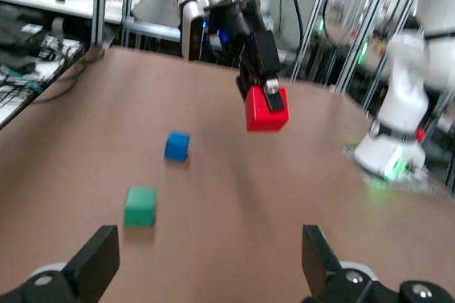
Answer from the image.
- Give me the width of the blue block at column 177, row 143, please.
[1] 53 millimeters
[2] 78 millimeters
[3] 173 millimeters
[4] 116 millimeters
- 1
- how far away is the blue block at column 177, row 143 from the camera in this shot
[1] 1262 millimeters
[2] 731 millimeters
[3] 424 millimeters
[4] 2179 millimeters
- 2
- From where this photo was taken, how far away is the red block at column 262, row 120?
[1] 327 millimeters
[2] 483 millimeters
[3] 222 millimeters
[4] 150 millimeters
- 2
